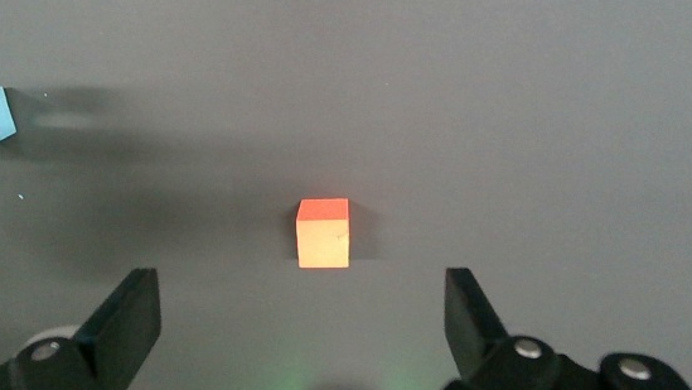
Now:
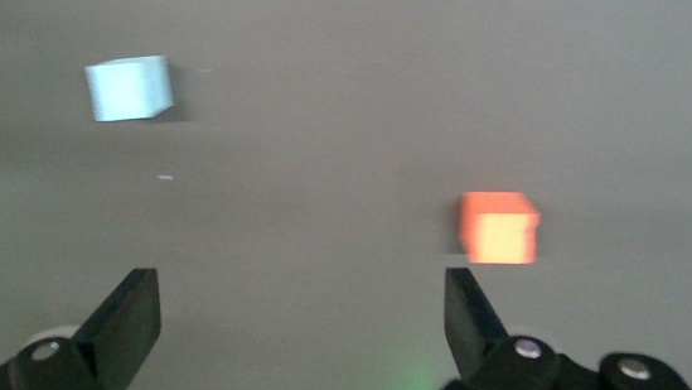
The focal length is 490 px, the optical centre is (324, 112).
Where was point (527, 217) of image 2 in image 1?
[343, 223]
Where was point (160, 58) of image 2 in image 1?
[2, 85]
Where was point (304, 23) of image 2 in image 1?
[127, 46]
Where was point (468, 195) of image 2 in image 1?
[301, 202]
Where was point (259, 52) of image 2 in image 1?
[90, 76]
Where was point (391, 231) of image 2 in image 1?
[234, 240]
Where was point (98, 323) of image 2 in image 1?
on the gripper
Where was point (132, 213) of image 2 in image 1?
out of view
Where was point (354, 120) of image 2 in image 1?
[185, 135]
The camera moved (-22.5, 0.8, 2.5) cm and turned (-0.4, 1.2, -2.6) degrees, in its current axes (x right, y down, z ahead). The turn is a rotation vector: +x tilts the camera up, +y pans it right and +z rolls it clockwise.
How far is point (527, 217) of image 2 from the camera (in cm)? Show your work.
Match in image 1: (343, 223)
Lens distortion: small
Without the rotation = (343, 223) rotated by (0.4, -1.2, 2.6) degrees = (328, 220)
Parallax in x = 328 − 527 = -199 px
Pixels from centre = 328 − 324 = 4 px
Depth = (focal length × move right − pixels from centre × move ahead) / parallax = (490 × (-22.5) − 4 × 2.5) / (-199) = (-11025 − 10) / (-199) = -11035 / (-199) = 55.5 cm
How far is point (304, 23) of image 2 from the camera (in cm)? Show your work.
Match in image 1: (127, 46)
Lens distortion: small
Without the rotation = (127, 46) rotated by (0.4, -1.2, 2.6) degrees = (118, 33)
Parallax in x = 118 − 304 = -186 px
Pixels from centre = 118 − 324 = -206 px
Depth = (focal length × move right − pixels from centre × move ahead) / parallax = (490 × (-22.5) − (-206) × 2.5) / (-186) = (-11025 − (-515)) / (-186) = -10510 / (-186) = 56.5 cm
